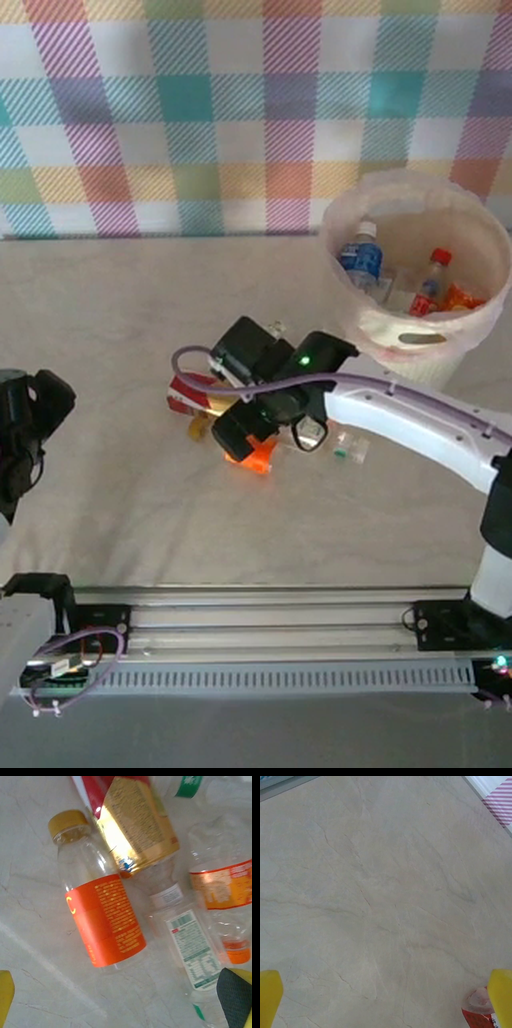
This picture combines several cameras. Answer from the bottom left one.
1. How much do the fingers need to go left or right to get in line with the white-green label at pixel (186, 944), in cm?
6.5cm right
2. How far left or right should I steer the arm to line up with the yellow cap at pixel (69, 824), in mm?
44mm left
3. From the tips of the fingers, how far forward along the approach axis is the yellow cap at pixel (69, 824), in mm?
141mm
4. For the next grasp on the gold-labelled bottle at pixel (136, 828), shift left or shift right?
right
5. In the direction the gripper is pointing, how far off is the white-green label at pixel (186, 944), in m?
0.084m
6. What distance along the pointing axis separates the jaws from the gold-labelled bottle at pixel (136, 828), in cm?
11.5cm
